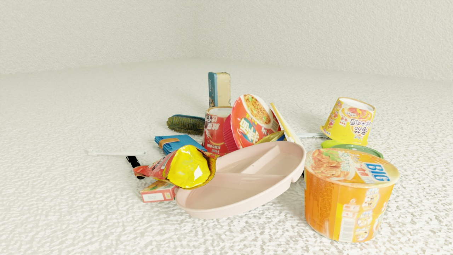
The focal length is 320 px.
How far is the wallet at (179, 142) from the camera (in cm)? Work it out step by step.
Opposite edges: (154, 137), (206, 151)
Physical span across the view ≈ 14.3 cm
Span in pixels = sqrt((206 - 154)^2 + (151 - 137)^2) = 54 px
Distance from the camera = focal length * physical span / span in pixels = 320 * 14.3 / 54 = 84.7 cm
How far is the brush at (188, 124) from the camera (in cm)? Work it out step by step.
Opposite edges: (166, 122), (204, 127)
Physical span across the view ≈ 12.0 cm
Span in pixels = sqrt((204 - 166)^2 + (127 - 122)^2) = 38 px
Distance from the camera = focal length * physical span / span in pixels = 320 * 12.0 / 38 = 101.1 cm
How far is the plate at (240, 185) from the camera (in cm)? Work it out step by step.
Opposite edges: (176, 204), (305, 157)
Physical span across the view ≈ 23.2 cm
Span in pixels = sqrt((305 - 176)^2 + (204 - 157)^2) = 137 px
Distance from the camera = focal length * physical span / span in pixels = 320 * 23.2 / 137 = 54.2 cm
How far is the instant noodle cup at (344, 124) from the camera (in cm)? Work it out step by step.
Opposite edges: (320, 126), (367, 138)
Physical span across the view ≈ 14.3 cm
Span in pixels = sqrt((367 - 320)^2 + (138 - 126)^2) = 49 px
Distance from the camera = focal length * physical span / span in pixels = 320 * 14.3 / 49 = 93.4 cm
